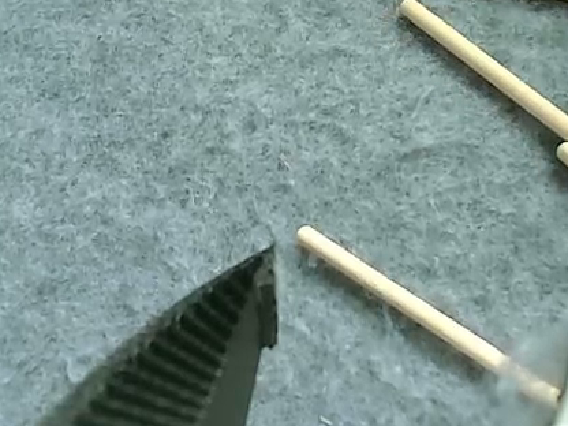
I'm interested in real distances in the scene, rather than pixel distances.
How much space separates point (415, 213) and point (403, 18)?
0.06 m

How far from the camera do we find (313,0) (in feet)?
0.64

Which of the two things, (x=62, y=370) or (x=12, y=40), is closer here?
(x=62, y=370)

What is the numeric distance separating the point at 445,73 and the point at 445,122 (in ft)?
0.05

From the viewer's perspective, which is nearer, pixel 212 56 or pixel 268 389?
pixel 268 389

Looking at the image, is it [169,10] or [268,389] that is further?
[169,10]

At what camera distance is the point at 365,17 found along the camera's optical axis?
191mm

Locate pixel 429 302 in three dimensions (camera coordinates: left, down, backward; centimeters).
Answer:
(-4.0, 2.4, -16.9)

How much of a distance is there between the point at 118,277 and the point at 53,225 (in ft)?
0.09

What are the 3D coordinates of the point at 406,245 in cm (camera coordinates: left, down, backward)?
(-3.4, 0.9, -17.4)

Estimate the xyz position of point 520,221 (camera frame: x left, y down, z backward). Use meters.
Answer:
(-0.066, 0.002, -0.170)

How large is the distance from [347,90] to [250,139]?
3.3cm

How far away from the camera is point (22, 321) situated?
18.6 cm

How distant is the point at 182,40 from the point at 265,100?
0.04 meters

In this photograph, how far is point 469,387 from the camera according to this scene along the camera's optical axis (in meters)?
0.16

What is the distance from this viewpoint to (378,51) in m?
0.19

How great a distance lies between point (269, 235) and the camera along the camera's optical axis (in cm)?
18.0

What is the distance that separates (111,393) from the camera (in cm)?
9.1

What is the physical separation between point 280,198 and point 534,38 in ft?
0.30

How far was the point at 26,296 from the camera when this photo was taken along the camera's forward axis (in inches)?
7.39

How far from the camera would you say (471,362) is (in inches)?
6.48
